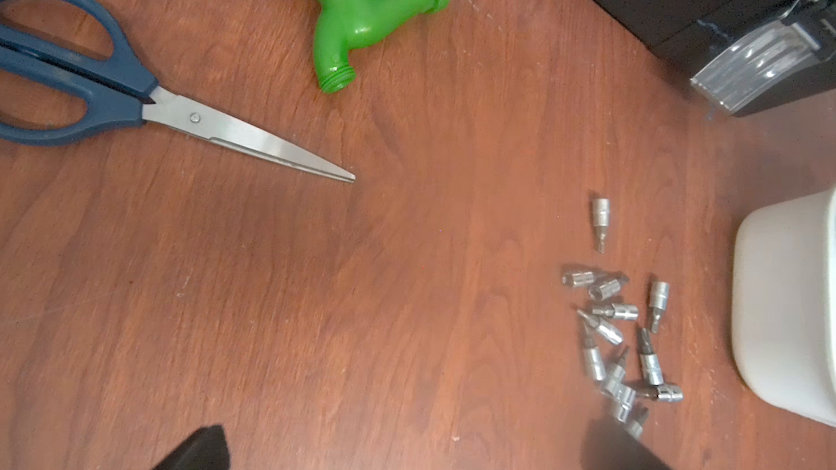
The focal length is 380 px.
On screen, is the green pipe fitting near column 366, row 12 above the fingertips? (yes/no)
Yes.

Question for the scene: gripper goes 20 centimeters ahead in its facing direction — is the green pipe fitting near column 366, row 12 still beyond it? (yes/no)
No.

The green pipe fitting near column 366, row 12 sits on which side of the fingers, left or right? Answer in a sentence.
Horizontally, the green pipe fitting near column 366, row 12 is offset from the gripper to the left.

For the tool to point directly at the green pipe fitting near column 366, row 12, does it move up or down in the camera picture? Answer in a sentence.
For the fingers to point right at the green pipe fitting near column 366, row 12, the wrist-cam view says move up.

